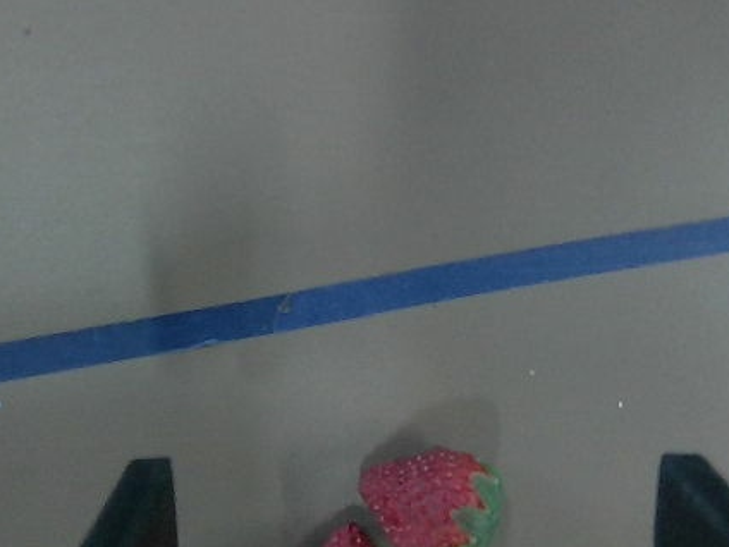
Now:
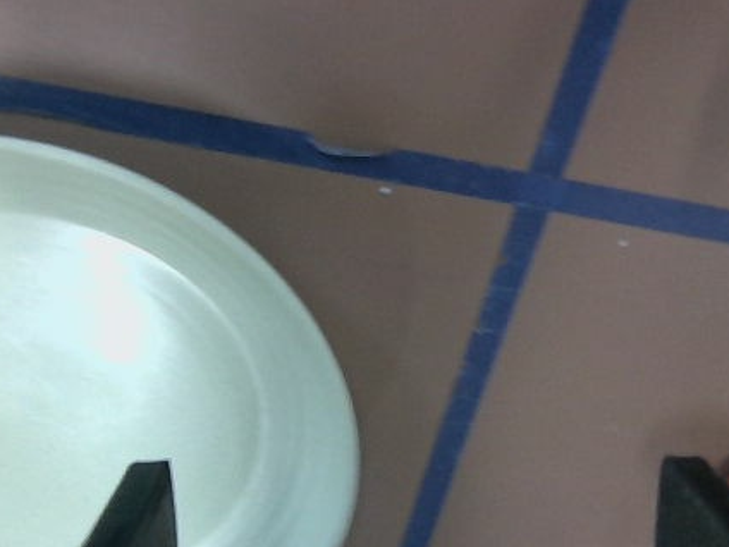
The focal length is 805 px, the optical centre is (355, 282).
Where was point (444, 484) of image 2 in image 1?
out of view
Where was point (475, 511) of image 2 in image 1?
out of view
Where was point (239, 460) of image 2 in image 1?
out of view
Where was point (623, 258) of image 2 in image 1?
[12, 418]
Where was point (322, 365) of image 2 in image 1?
out of view
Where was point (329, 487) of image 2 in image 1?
out of view
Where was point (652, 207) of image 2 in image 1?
[5, 354]
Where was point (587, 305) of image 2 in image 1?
[7, 481]
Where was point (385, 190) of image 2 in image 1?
out of view
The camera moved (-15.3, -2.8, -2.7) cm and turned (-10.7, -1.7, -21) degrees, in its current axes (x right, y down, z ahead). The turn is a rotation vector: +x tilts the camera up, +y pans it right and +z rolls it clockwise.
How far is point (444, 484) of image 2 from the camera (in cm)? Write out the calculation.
Same point in image 1: out of view, so can't triangulate
Estimated depth ≈ 26.3 cm
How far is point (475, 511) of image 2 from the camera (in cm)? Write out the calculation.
Same point in image 1: out of view, so can't triangulate
Estimated depth ≈ 26.9 cm
